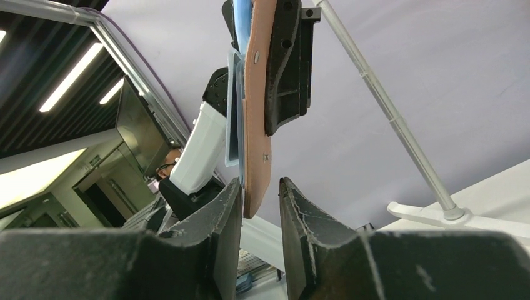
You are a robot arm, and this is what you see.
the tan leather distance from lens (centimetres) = 16.7
